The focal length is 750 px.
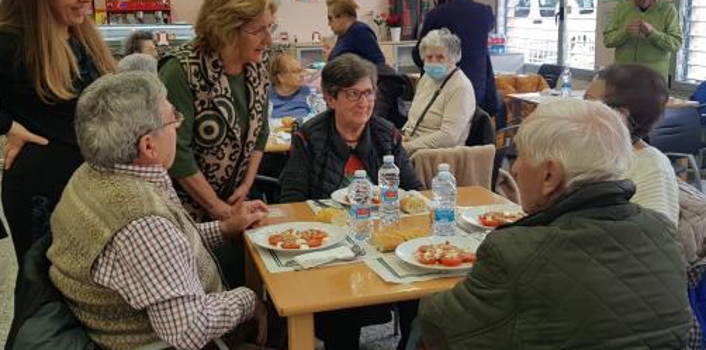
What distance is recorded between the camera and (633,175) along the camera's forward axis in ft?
6.79

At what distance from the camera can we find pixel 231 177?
2.55 m

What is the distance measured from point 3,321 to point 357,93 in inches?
78.6

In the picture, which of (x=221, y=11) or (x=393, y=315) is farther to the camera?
(x=393, y=315)

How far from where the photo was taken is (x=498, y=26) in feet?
27.6

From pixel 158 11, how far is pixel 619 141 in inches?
281

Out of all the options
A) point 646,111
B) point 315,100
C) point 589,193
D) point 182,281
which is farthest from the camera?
point 315,100

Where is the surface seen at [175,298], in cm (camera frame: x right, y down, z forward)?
(-38, 27, 163)

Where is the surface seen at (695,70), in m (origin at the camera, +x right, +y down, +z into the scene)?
(2.59, -0.79, 5.60)

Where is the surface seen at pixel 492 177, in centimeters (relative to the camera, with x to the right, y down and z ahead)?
(59, 1, 314)

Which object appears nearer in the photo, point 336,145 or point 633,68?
point 633,68

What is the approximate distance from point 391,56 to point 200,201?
6203 mm

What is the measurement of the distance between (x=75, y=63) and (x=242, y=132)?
0.56 meters

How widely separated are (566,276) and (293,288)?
73 cm

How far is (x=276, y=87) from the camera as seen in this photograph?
187 inches

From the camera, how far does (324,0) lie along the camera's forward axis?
8507 millimetres

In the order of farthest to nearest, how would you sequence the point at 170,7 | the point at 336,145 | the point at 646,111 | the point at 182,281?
the point at 170,7, the point at 336,145, the point at 646,111, the point at 182,281

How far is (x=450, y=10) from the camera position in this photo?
16.5 feet

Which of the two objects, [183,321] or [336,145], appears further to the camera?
[336,145]

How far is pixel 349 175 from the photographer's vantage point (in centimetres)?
269

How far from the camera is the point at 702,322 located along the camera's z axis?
207cm

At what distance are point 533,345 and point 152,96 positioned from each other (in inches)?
40.2

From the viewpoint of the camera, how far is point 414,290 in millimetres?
1751
